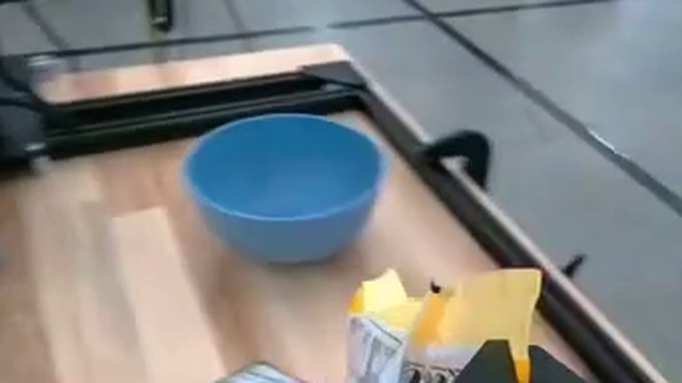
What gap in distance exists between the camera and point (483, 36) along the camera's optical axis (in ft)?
10.782

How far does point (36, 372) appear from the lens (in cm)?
44.2

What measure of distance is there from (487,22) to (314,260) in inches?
124.44

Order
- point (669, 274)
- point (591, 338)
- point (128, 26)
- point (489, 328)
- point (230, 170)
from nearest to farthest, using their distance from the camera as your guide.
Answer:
point (489, 328) → point (591, 338) → point (230, 170) → point (669, 274) → point (128, 26)

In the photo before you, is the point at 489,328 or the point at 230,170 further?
the point at 230,170

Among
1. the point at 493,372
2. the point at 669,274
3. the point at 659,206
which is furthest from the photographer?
the point at 659,206

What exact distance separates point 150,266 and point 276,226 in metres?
0.126

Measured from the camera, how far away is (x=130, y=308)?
48.9 centimetres

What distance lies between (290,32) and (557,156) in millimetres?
1489

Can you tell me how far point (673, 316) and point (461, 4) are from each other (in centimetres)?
241.4

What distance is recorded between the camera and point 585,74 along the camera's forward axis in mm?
2970

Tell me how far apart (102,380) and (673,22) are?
3.849 m

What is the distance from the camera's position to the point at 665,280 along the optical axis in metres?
1.797

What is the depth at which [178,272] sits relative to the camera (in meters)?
0.520

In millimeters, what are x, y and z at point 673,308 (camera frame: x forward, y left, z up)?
(1699, -941, -326)

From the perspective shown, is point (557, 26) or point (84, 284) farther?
point (557, 26)

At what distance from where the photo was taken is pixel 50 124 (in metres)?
0.655

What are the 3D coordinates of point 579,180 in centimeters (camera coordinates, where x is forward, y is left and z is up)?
(223.7, -85.1, 4.4)

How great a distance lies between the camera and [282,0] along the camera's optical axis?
11.771ft

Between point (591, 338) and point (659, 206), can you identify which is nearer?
point (591, 338)

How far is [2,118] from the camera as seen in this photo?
645 millimetres

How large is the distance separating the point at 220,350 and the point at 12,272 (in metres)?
0.178

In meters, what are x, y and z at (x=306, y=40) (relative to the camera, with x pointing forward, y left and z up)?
(3.170, 0.142, 0.689)
